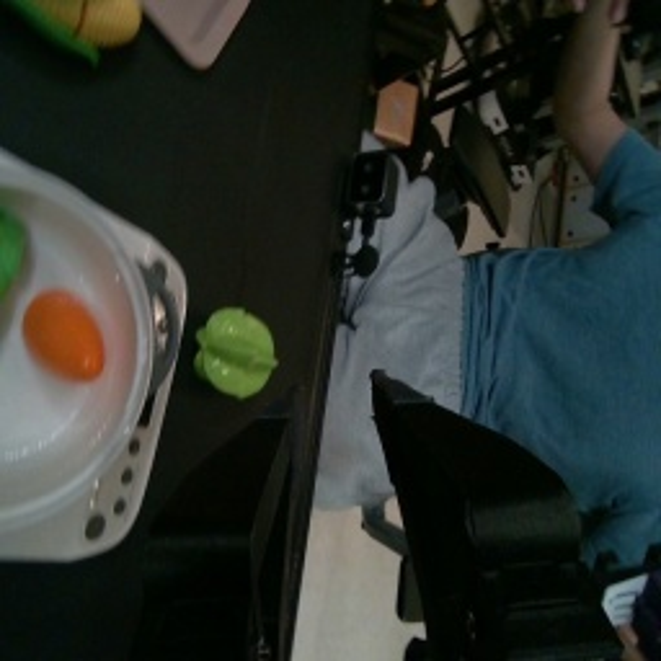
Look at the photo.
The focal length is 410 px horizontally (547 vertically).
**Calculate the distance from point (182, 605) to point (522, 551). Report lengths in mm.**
60

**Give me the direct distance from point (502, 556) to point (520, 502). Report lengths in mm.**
8

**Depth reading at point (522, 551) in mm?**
72

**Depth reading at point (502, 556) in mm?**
72

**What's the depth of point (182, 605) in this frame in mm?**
69

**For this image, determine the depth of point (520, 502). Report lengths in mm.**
73

